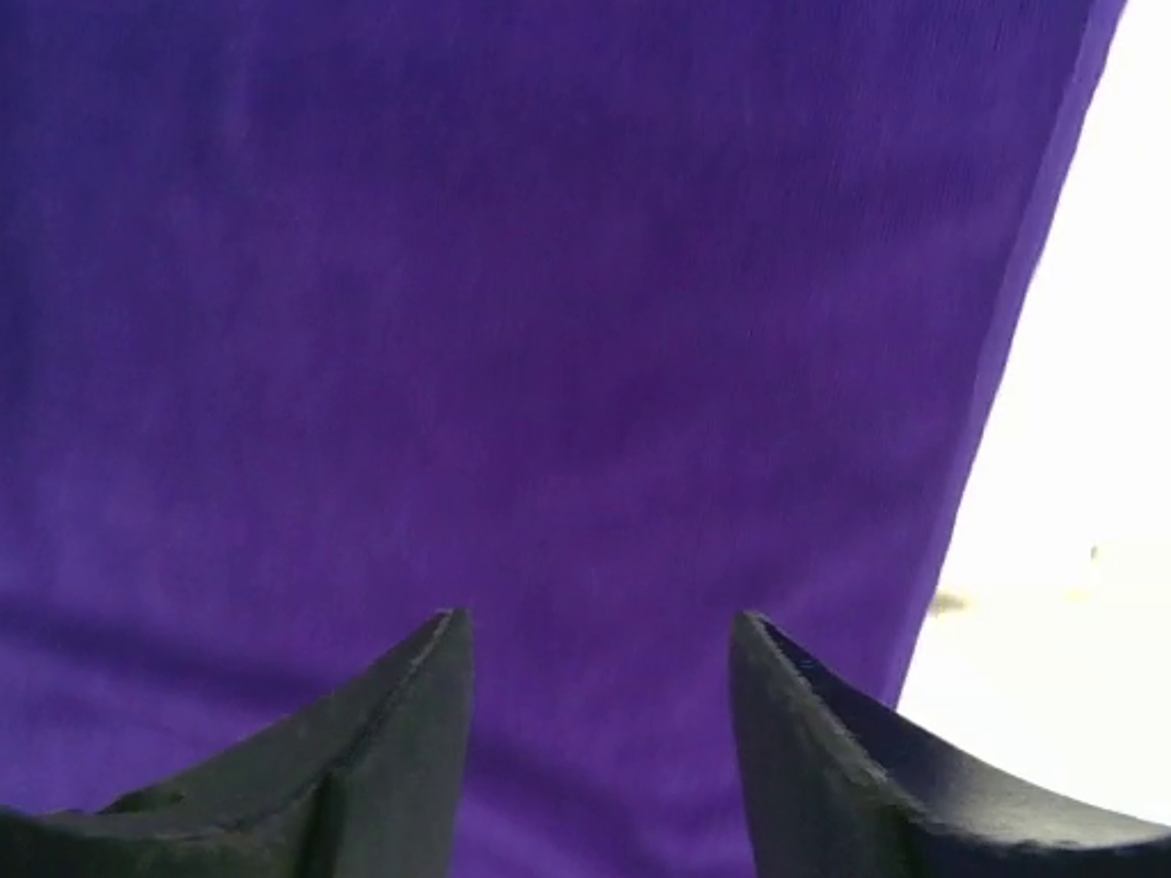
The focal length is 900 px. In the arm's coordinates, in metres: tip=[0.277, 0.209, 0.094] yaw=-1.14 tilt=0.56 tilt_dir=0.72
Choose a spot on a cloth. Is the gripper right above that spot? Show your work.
Cloth: at (451, 307)
Going straight down, the gripper lands at: (658, 488)
Gap right in the image ≈ -0.050 m
Gap up in the image ≈ 0.044 m
Image right, in the arm's axes = (cos(yaw), sin(yaw)) = (cos(-1.14), sin(-1.14)) = (0.418, -0.909)
Image up, in the arm's axes = (-sin(yaw), cos(yaw)) = (0.909, 0.418)
Move = gap right × image right + gap up × image up = -0.050 × (0.418, -0.909) + 0.044 × (0.909, 0.418) = (0.019, 0.064) m
Goal = tip + move = (0.277, 0.209) + (0.019, 0.064) = (0.296, 0.273) m
Distance to move = √(0.019² + 0.064²) = 0.067 m
Lined up (within 0.02 m)? 0.067 ≥ 0.02, so no
